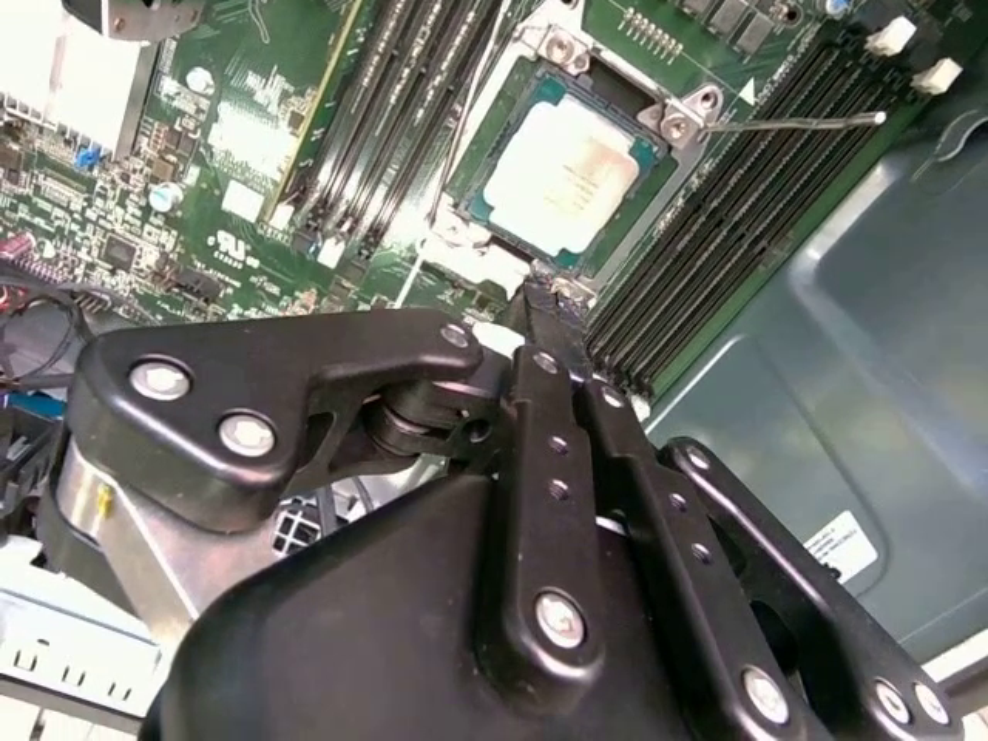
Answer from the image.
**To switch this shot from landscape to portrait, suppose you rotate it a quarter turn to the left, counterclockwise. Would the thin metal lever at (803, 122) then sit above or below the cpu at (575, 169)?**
above

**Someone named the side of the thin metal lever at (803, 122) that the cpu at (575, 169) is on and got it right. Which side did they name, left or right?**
left

